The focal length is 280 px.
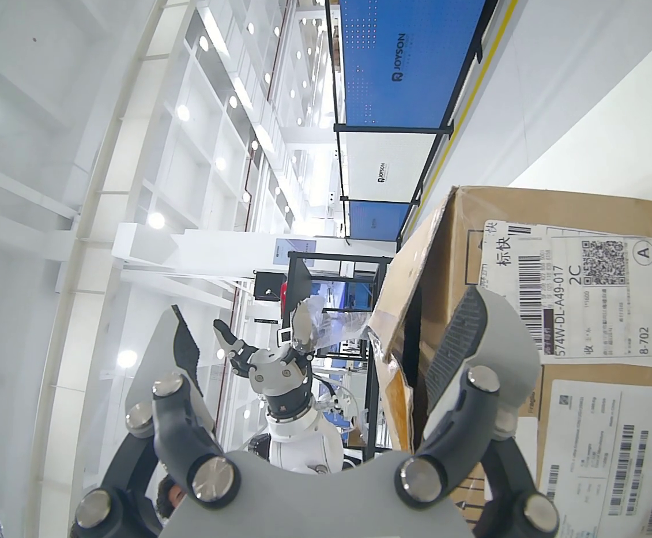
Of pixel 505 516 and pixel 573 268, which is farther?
pixel 573 268

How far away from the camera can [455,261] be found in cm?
16.1

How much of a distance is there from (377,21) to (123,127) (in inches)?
140.24

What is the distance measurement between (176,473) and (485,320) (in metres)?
0.09

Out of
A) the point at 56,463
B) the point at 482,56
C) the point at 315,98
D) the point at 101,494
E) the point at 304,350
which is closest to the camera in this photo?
the point at 101,494

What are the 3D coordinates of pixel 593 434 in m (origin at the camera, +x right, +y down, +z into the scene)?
(0.150, 0.093, 0.142)

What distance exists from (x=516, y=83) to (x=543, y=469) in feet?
6.59

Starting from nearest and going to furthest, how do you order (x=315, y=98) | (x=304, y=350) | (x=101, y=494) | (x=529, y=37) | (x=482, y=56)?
(x=101, y=494)
(x=304, y=350)
(x=529, y=37)
(x=482, y=56)
(x=315, y=98)

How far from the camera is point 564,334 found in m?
0.15

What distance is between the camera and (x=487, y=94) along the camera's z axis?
1.88 m

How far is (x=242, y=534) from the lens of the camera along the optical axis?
0.178 feet

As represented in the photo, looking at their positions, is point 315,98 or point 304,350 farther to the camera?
point 315,98

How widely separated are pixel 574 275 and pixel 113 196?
15.108 ft

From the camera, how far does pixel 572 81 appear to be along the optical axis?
1061mm

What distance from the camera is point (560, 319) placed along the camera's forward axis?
0.15m

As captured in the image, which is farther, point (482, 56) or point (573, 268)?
point (482, 56)

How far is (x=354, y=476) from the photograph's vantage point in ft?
0.19

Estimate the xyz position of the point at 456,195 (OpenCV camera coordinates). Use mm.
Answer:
(77, -42, 164)

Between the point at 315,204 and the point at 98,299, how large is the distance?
165.37 inches

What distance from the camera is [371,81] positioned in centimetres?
224.4

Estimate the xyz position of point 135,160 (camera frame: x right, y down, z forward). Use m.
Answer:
(-2.468, -1.383, 3.609)

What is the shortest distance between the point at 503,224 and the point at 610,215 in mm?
63

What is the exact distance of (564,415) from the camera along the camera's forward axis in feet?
0.48
